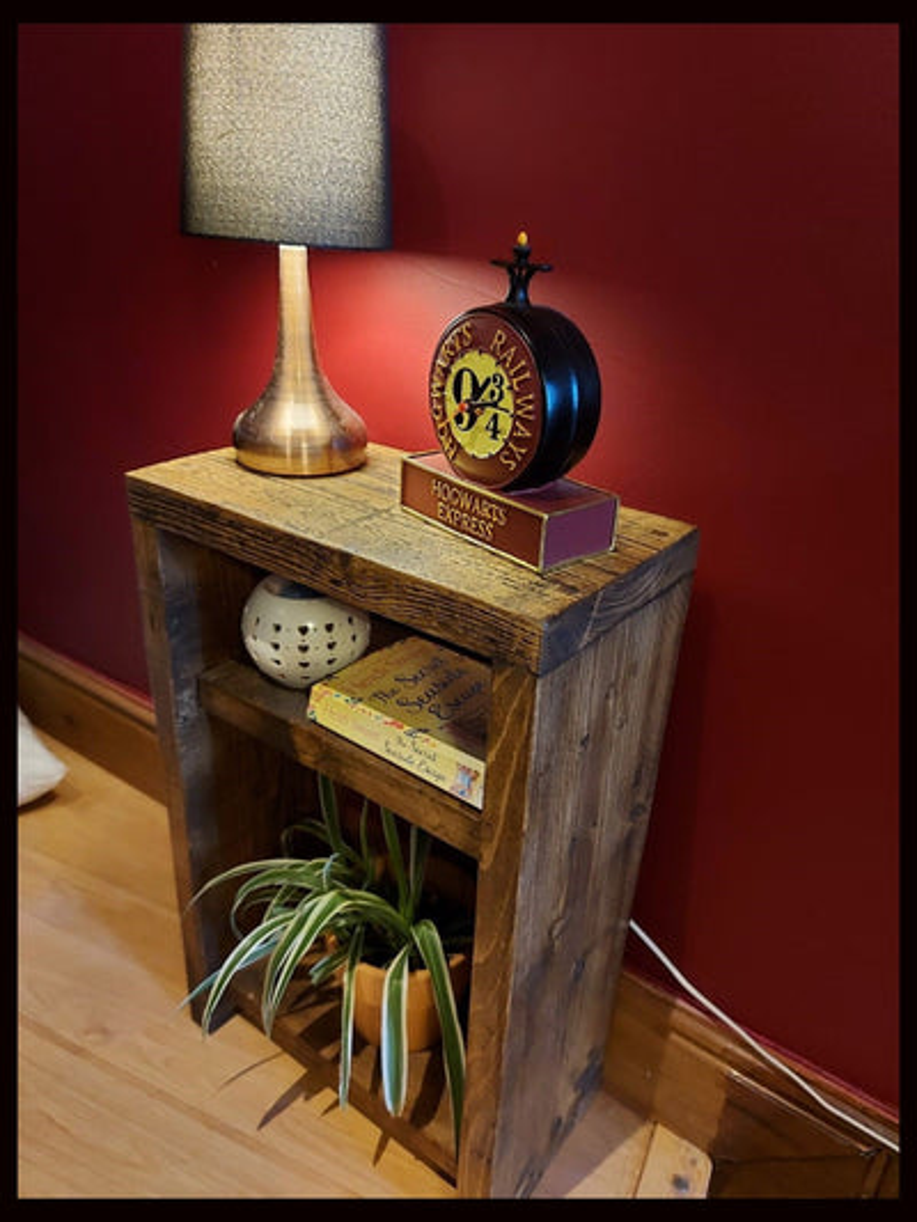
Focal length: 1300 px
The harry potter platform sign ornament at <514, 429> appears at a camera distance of 97.4 centimeters.
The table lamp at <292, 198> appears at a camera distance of 101.3 centimeters.
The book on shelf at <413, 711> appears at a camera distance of 108.1 centimeters.
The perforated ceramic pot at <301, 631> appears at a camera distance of 113.7 centimeters.
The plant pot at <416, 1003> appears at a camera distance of 122.3 centimeters.
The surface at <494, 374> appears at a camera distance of 97.8 centimeters.
